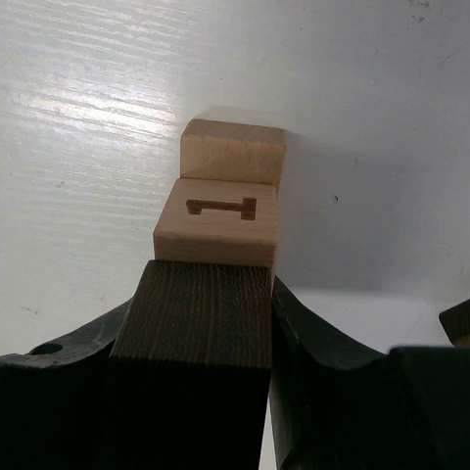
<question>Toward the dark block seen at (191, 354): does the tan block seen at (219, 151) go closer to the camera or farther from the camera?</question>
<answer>closer</answer>
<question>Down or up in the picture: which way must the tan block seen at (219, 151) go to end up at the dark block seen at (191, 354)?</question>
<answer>down</answer>
